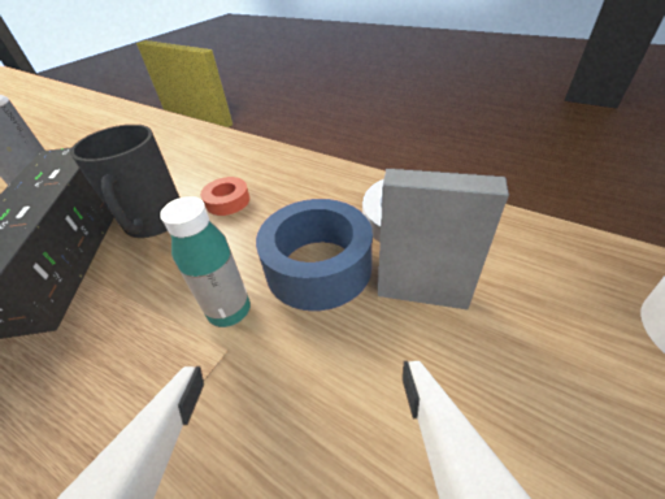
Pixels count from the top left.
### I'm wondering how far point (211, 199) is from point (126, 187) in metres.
0.09 meters

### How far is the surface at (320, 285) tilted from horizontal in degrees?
90 degrees

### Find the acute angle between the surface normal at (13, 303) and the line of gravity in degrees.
90 degrees

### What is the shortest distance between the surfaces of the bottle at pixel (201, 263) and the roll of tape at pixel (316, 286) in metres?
0.02 meters

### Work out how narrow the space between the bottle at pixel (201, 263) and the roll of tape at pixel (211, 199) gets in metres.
0.13 meters

